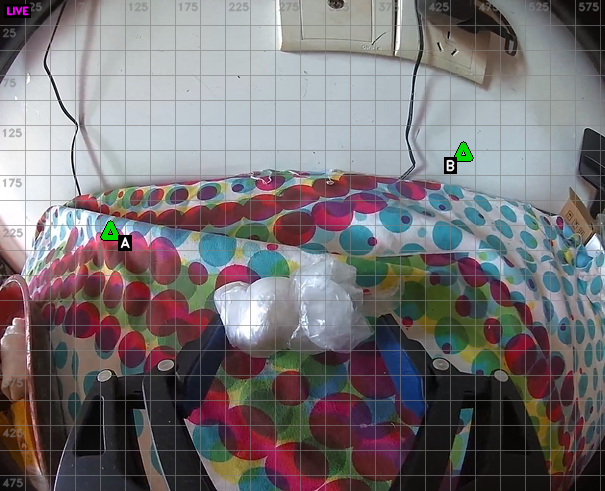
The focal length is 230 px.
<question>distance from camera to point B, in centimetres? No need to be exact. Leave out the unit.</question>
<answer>17</answer>
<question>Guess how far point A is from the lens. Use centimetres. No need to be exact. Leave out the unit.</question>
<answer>15</answer>
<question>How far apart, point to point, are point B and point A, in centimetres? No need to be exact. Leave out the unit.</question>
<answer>33</answer>
